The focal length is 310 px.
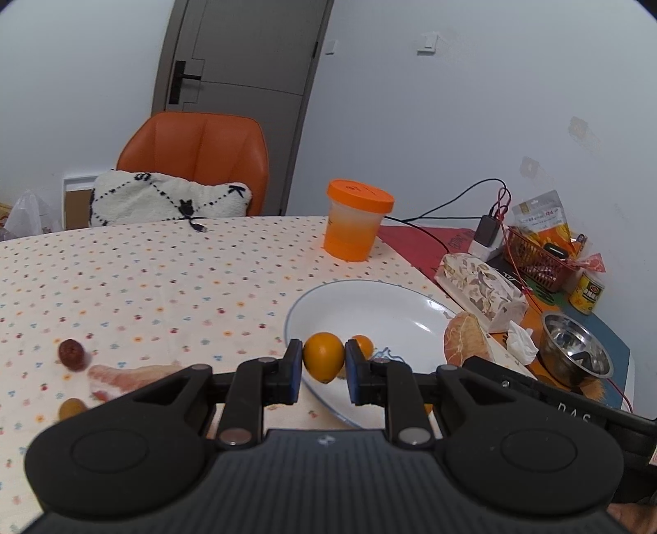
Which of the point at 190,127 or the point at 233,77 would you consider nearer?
the point at 190,127

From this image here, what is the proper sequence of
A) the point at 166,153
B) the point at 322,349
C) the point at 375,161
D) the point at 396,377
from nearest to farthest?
the point at 396,377 < the point at 322,349 < the point at 166,153 < the point at 375,161

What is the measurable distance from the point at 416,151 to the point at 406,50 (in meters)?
0.459

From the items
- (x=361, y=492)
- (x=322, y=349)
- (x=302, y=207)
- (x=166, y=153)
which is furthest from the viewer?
(x=302, y=207)

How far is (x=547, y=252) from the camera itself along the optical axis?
0.570 m

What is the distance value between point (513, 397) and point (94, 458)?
10.6cm

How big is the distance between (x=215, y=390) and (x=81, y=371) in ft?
0.637

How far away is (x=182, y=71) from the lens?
1.148 meters

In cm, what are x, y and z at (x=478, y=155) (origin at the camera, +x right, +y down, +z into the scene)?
(47.9, -37.3, 82.6)

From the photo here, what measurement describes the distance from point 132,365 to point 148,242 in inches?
8.87

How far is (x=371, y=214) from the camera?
0.428 meters

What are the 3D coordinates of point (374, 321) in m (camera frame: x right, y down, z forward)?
(0.052, 0.049, 0.324)

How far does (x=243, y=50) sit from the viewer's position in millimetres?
1241

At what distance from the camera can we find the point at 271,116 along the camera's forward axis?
1.541 meters

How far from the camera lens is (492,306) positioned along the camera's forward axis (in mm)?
360

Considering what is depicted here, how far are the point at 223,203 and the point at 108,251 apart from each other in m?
0.446

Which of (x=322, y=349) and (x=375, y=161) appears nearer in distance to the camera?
(x=322, y=349)

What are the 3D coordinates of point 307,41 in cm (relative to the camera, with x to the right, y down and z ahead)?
(-10.4, -132.5, 137.3)

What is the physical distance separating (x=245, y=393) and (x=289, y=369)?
0.099 ft

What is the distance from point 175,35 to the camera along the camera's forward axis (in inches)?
39.69

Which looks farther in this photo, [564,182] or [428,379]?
[564,182]

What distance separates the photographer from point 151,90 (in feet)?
3.701

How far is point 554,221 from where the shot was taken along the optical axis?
1.985ft
